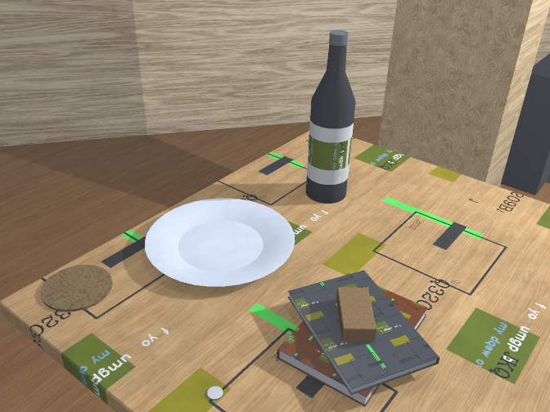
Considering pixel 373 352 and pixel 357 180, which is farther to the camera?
pixel 357 180

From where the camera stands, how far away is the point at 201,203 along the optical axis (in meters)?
0.986

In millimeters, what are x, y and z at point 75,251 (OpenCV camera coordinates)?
(-830, 189, 2337)

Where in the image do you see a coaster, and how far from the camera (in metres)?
(76,288), 0.812 metres

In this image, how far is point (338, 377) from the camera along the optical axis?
26.27 inches

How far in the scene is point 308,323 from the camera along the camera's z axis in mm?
734

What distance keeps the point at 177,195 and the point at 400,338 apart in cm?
212.3

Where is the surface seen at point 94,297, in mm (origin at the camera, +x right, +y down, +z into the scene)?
(-256, 130, 797)

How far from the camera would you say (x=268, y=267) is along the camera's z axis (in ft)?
2.763

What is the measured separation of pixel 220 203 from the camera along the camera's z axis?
38.95 inches

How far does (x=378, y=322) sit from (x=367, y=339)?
0.128 ft

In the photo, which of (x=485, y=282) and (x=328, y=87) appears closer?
(x=485, y=282)

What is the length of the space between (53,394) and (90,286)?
1.109 m

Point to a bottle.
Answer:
(331, 127)

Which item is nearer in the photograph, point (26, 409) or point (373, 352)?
point (373, 352)

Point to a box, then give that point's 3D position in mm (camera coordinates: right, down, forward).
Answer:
(355, 314), at (102, 138, 710)

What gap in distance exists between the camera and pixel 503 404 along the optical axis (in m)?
0.660

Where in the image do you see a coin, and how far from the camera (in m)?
(214, 392), 0.664 m

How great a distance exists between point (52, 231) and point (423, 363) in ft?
6.949

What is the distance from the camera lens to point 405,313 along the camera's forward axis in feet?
2.497

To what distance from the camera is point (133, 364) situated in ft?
2.300
